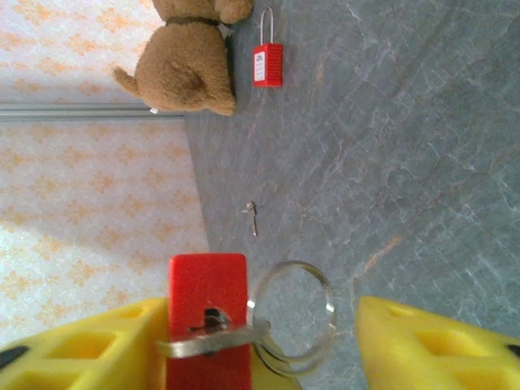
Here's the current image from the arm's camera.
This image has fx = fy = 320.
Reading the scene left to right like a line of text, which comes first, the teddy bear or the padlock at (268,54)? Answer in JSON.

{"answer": "the teddy bear"}

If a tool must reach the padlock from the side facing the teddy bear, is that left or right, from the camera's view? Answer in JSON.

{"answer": "left"}

